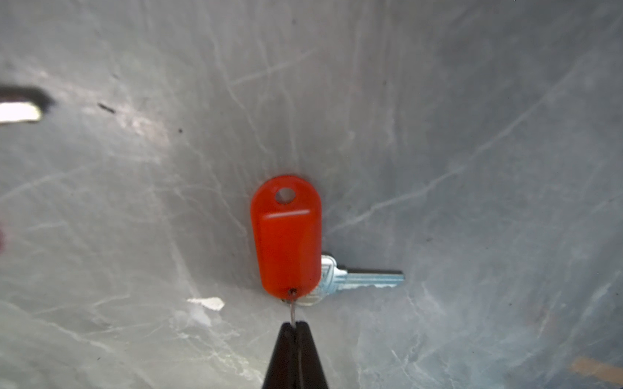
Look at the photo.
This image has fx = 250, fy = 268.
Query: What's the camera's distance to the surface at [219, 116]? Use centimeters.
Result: Close to 6.0 centimeters.
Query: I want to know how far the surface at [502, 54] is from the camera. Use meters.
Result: The camera is 0.068 meters from the surface at [502, 54].
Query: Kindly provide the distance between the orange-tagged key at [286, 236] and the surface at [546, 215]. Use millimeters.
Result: approx 107 millimeters
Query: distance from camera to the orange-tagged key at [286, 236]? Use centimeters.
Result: The orange-tagged key at [286, 236] sits about 7.7 centimeters away.
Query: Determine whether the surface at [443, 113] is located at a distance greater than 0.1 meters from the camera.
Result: Nope.
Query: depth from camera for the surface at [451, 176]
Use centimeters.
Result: Somewhere near 8.6 centimeters.
